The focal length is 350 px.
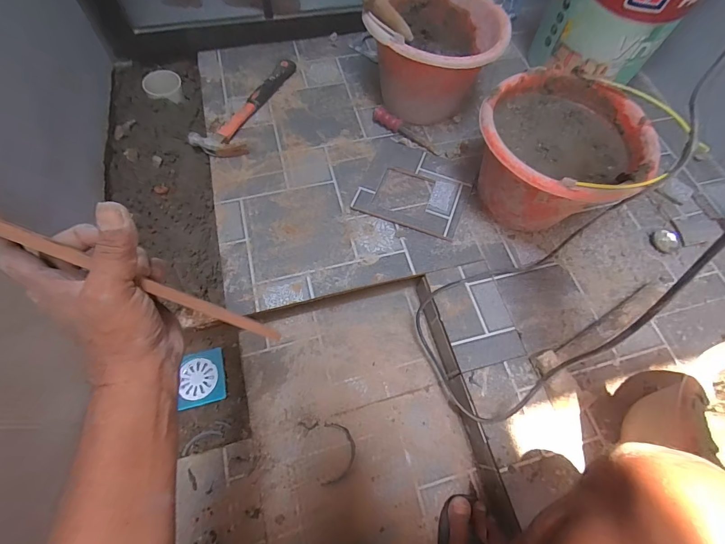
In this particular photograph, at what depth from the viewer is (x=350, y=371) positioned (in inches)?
26.48

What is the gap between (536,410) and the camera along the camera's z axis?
0.574 meters

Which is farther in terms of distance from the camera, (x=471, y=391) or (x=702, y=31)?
(x=702, y=31)

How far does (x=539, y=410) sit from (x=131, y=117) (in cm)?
111.0

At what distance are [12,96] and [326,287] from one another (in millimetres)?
620

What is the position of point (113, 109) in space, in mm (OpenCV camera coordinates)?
(-611, -400, 850)

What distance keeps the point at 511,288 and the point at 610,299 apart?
0.184m

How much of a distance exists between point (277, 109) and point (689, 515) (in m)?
0.939

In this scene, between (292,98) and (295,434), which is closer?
(295,434)

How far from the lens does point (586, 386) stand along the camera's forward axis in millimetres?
589

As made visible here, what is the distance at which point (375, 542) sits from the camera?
56.3 cm

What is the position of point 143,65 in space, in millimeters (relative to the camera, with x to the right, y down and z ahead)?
(-608, -571, 957)

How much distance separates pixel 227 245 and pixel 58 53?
0.610 metres

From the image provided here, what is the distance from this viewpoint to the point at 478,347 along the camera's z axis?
2.002 ft

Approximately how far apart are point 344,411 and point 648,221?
74.5cm

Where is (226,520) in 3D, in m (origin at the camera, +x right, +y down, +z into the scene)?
(-0.222, 0.406, 0.565)

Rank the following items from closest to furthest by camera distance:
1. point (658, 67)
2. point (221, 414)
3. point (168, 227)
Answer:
point (221, 414) → point (168, 227) → point (658, 67)

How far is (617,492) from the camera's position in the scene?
0.913ft

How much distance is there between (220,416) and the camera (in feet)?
2.112

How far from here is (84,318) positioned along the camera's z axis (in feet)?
0.795

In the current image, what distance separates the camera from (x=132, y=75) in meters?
0.927

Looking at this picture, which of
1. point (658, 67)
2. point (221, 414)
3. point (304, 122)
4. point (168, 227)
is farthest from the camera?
point (658, 67)

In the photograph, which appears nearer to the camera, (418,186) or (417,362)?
(417,362)
